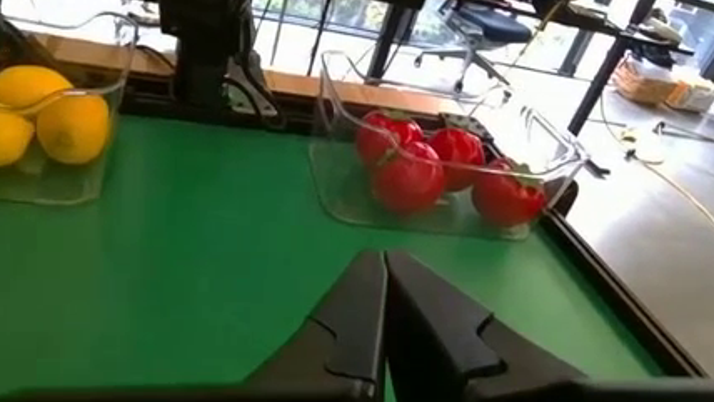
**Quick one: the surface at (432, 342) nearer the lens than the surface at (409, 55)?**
yes

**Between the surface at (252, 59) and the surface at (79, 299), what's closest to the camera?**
the surface at (79, 299)

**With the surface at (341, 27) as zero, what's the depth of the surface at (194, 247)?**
-2881 millimeters

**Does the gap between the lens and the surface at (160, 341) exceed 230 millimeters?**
yes

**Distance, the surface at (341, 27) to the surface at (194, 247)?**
3091 millimeters

